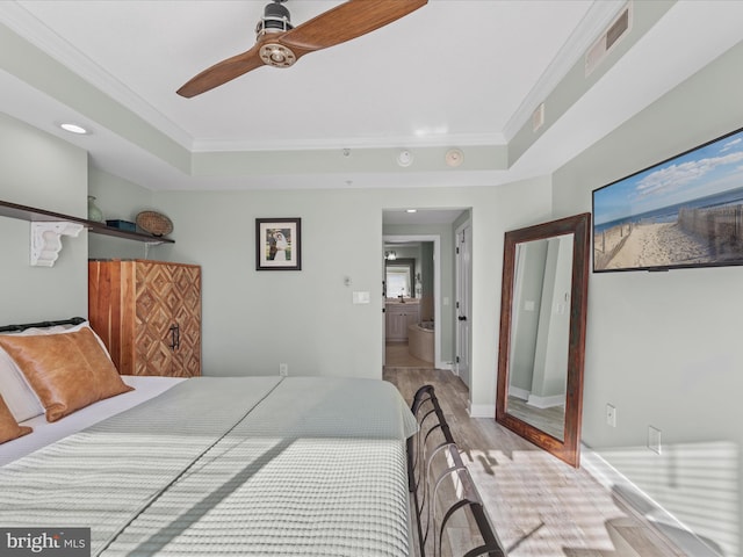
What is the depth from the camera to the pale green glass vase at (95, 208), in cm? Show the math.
Edge pixels: (94, 196), (95, 221)
Physical size across the line of sight ≈ 19.6 cm
Size in the image = √((95 - 94)² + (221 - 196)²) = 25 px
Focal length ≈ 330 px
Depth = focal length × physical size / size in the image = 330 × 19.6 / 25 = 258.7 cm
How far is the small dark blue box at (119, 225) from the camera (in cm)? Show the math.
Edge pixels: (105, 222), (136, 227)
Physical size across the line of sight ≈ 25.8 cm
Size in the image = √((136 - 105)² + (227 - 222)²) = 31 px
Depth = focal length × physical size / size in the image = 330 × 25.8 / 31 = 274.6 cm
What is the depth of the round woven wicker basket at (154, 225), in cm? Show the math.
Edge pixels: (135, 216), (173, 229)
Physical size across the line of sight ≈ 37.9 cm
Size in the image = √((173 - 135)² + (229 - 216)²) = 40 px
Depth = focal length × physical size / size in the image = 330 × 37.9 / 40 = 312.7 cm
